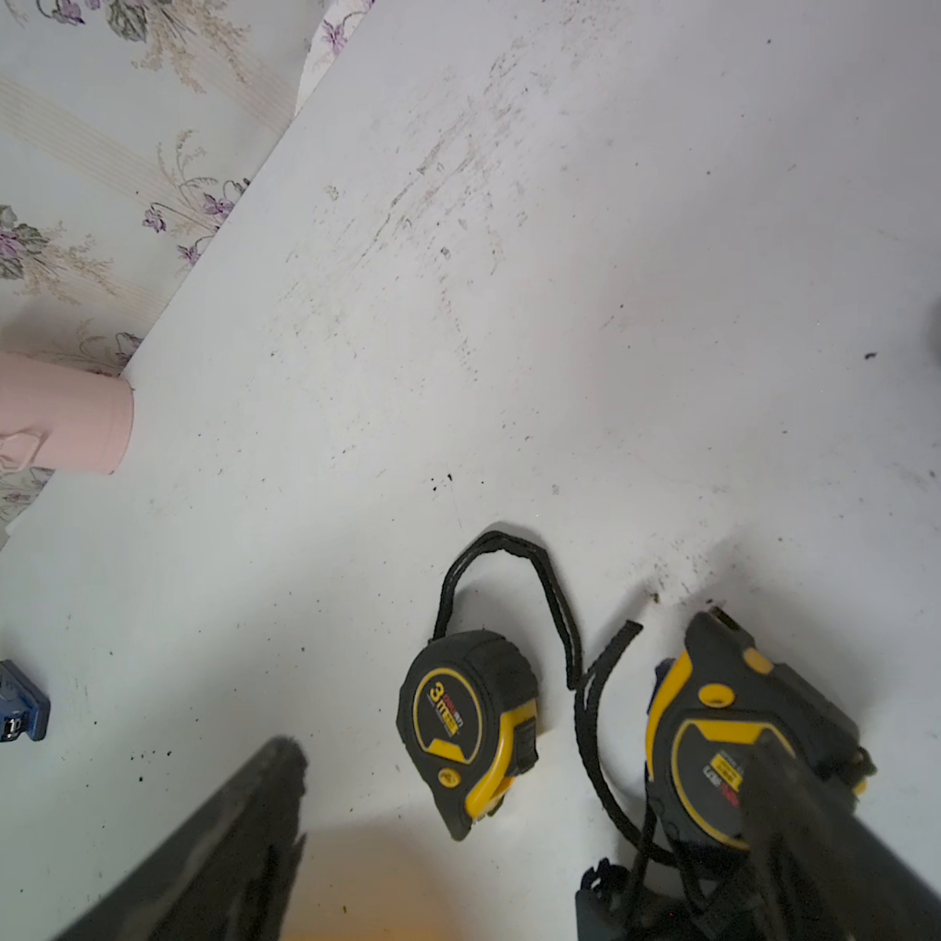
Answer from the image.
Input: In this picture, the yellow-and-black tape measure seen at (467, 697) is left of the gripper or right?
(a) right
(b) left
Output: (b)
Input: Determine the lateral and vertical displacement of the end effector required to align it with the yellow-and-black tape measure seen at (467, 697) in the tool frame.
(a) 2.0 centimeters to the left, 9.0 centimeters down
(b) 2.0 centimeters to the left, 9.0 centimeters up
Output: (a)
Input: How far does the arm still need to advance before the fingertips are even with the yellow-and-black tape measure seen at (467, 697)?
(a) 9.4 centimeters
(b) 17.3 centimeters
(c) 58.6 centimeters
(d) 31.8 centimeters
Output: (a)
